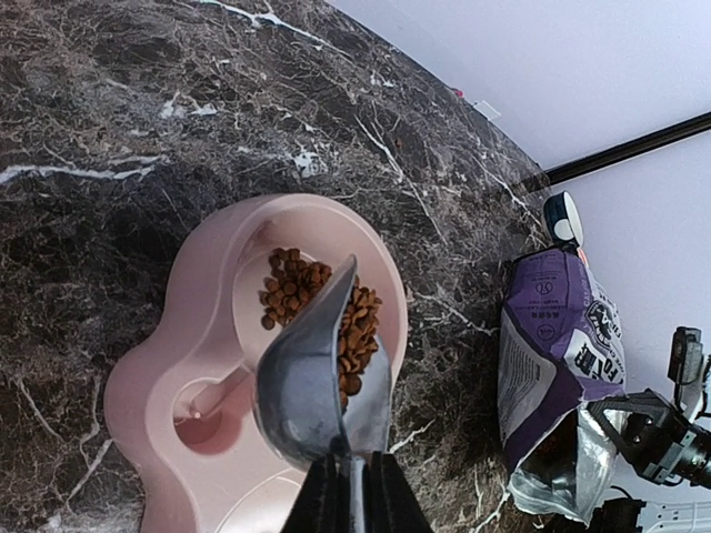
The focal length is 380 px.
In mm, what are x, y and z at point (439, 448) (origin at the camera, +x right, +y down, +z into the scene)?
(89, 171, 328)

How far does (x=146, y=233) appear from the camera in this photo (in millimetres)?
202

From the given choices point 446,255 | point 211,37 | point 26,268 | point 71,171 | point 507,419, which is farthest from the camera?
point 446,255

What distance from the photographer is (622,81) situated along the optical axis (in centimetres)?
51.7

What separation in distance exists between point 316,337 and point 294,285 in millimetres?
139

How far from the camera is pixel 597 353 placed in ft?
1.084

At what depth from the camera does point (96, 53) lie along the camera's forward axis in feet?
0.631

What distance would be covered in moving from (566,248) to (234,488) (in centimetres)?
51.0

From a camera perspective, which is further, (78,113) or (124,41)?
(124,41)

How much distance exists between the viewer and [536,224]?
2.132 ft

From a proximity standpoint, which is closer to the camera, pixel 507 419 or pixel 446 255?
pixel 507 419

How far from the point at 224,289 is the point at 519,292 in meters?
0.369

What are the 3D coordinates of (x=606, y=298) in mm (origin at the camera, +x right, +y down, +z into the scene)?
(317, 37, 390)

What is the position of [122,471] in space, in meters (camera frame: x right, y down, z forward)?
(-0.119, 0.108, 0.159)

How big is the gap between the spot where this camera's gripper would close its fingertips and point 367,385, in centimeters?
5.2

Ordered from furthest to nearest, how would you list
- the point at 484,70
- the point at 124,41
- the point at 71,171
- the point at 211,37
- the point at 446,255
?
the point at 484,70, the point at 446,255, the point at 211,37, the point at 124,41, the point at 71,171

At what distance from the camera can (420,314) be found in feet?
1.151

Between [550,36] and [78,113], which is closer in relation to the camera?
[78,113]

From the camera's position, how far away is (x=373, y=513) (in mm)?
63

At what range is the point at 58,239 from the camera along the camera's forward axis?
0.165m

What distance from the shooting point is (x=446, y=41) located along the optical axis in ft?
1.575

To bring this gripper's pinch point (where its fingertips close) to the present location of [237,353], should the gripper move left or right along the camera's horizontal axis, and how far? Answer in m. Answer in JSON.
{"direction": "left", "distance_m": 0.054}

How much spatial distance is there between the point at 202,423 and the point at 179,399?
0.021 metres

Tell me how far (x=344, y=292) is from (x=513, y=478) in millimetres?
309

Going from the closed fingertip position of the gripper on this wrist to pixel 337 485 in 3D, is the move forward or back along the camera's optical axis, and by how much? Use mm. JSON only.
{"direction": "back", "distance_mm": 19}

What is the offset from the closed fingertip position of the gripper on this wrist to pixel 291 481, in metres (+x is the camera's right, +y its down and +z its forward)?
(-0.037, 0.083, 0.125)

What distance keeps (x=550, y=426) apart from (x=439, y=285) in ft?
0.585
